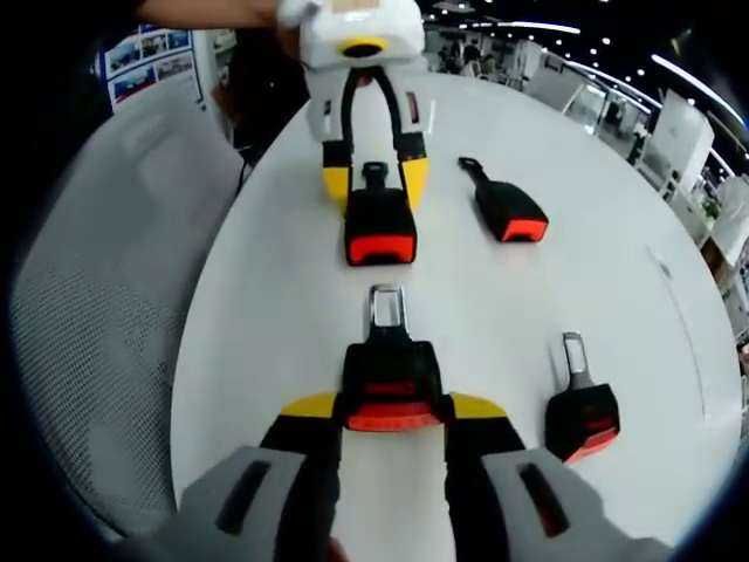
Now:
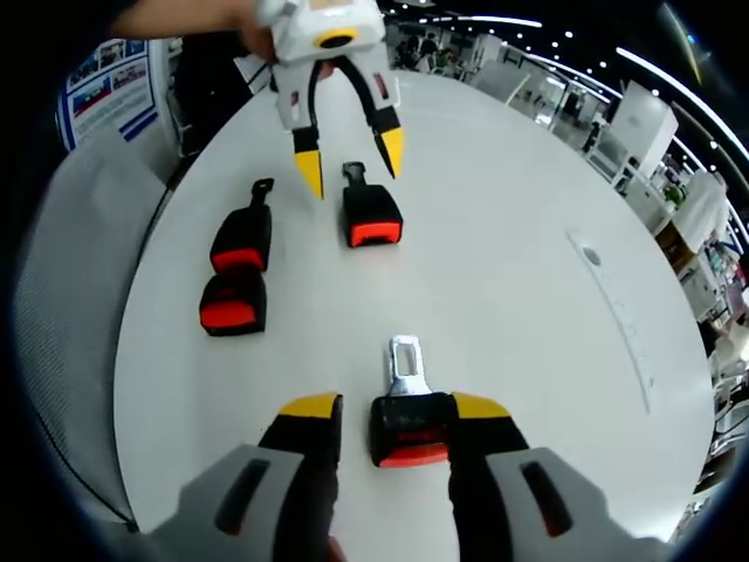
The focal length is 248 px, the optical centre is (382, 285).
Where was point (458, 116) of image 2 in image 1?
[532, 125]
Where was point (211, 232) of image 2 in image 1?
[323, 211]
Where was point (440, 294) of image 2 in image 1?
[579, 296]
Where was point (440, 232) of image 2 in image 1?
[564, 237]
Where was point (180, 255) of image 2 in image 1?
[282, 233]
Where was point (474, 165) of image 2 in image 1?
[567, 176]
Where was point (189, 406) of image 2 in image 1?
hidden
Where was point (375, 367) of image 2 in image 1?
[543, 366]
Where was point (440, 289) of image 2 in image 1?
[578, 292]
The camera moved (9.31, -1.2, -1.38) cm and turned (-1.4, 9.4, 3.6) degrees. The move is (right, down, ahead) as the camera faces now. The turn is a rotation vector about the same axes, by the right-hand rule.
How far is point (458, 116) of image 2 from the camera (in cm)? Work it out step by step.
Same point in image 1: (532, 125)
Lens distortion: too large to triangulate
Estimated depth ≈ 53.3 cm
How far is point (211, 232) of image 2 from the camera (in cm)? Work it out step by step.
Same point in image 1: (323, 211)
Lens distortion: too large to triangulate
Estimated depth ≈ 22.0 cm
